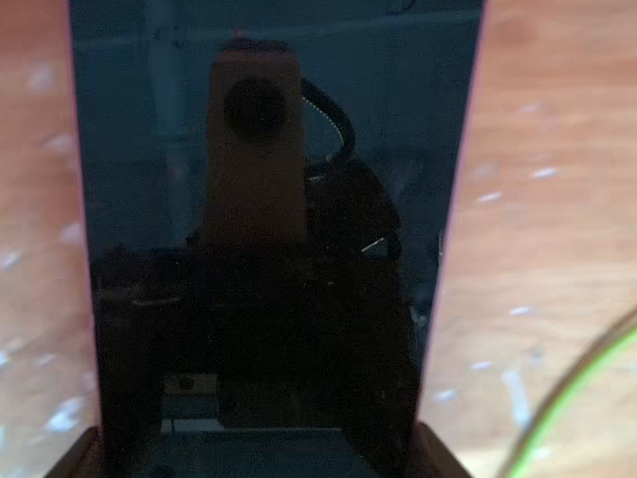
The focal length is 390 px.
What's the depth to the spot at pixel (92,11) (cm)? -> 6.1 centimeters
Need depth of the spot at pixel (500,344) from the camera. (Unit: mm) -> 105 millimeters
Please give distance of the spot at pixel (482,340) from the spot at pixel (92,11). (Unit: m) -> 0.107 meters
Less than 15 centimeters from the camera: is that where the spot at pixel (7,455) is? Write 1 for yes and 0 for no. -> 1
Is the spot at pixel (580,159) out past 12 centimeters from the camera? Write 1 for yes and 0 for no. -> 0
